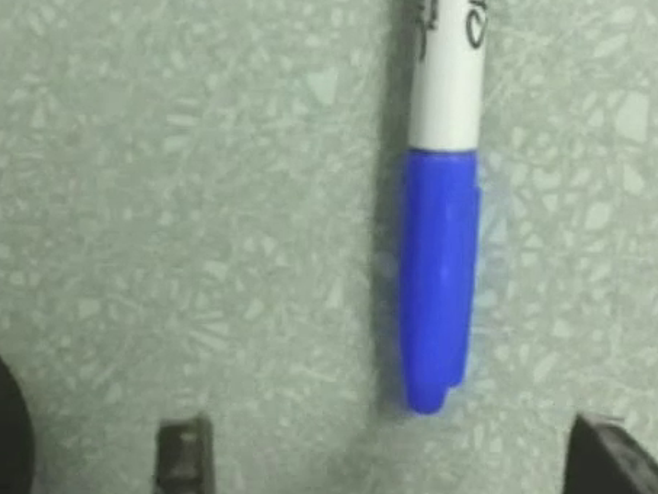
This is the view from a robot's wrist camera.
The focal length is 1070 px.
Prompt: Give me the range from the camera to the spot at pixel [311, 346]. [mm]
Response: 217 millimeters

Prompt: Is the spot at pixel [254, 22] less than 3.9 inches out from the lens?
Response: no

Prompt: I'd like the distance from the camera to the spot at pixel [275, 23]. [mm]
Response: 203 millimeters

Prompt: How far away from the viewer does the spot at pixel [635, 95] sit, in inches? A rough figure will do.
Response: 8 inches

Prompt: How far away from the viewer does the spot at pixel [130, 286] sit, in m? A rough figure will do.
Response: 0.22 meters

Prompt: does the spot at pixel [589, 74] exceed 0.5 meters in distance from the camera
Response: no

